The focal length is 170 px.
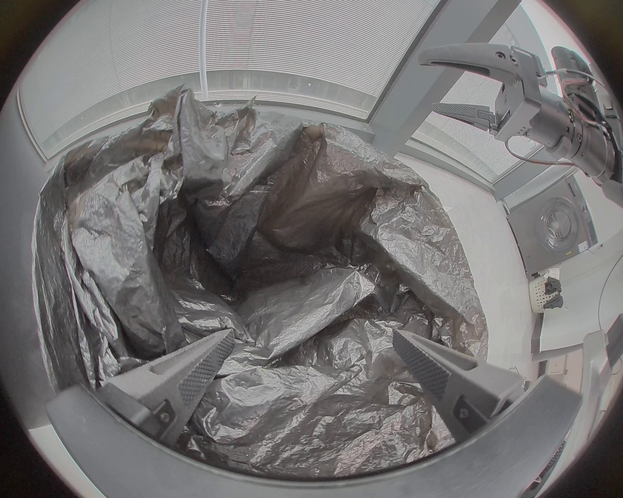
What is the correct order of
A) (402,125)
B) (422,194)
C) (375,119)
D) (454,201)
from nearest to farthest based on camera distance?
1. (422,194)
2. (402,125)
3. (375,119)
4. (454,201)

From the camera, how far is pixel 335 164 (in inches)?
4.17

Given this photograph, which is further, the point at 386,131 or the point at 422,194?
the point at 386,131

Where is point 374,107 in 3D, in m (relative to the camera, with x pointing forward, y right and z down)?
(0.469, 0.226, -0.513)

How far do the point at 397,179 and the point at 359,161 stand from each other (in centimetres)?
2.9

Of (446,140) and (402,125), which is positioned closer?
(402,125)

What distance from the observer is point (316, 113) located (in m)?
0.461

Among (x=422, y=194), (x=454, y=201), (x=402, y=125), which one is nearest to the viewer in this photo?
(x=422, y=194)

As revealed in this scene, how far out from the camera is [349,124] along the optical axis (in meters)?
0.483

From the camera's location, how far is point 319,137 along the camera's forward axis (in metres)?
0.102

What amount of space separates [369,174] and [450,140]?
99.9 centimetres

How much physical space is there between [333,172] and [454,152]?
1124 millimetres

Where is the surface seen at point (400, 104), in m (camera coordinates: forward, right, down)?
(0.373, 0.270, -0.444)

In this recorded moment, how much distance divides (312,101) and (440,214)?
0.578 metres

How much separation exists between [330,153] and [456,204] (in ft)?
2.727

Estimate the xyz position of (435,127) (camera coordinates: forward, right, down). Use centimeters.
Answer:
(55.4, 57.1, -56.5)

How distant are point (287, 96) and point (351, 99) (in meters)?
0.216

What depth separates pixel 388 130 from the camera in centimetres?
45.0

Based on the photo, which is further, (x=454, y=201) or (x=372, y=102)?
(x=454, y=201)

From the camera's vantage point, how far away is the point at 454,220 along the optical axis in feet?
1.817

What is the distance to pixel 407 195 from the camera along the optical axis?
113mm

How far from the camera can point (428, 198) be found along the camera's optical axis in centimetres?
10.6
